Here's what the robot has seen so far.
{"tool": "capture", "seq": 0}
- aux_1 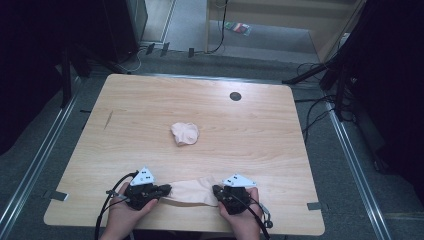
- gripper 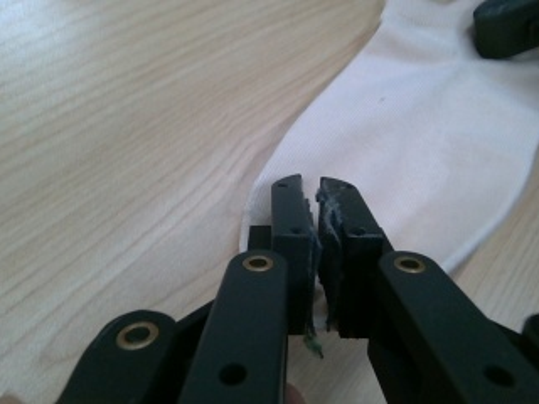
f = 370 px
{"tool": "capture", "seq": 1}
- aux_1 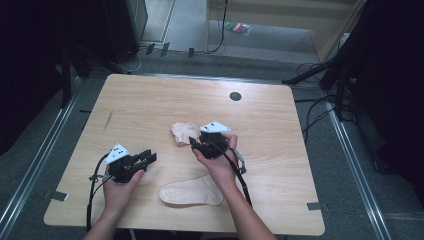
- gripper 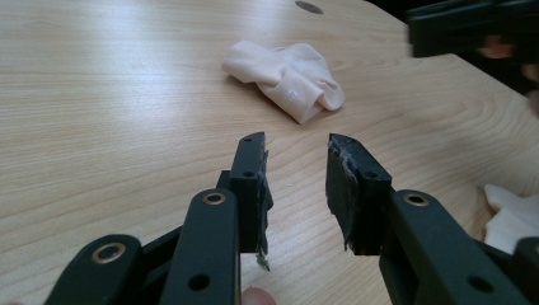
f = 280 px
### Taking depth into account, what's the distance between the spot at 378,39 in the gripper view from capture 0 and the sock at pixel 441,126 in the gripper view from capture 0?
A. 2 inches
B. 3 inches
A

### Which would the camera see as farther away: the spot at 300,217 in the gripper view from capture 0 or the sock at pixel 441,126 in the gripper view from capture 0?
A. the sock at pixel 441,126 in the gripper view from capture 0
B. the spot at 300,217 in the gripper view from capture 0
A

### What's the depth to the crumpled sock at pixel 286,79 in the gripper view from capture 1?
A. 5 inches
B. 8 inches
B

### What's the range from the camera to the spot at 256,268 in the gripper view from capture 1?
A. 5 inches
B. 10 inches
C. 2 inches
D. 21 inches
A

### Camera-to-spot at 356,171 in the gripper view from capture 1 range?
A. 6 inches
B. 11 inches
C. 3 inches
C

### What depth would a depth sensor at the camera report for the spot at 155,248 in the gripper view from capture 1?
3 inches

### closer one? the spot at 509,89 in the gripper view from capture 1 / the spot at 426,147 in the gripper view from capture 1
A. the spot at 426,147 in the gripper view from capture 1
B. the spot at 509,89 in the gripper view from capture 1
A

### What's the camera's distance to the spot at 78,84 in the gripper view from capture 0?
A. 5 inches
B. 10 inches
A

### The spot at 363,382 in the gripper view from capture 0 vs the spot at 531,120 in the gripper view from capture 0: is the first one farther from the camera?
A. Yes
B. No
B

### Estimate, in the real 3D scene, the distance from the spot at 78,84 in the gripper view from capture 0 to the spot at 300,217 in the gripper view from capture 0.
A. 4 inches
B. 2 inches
A

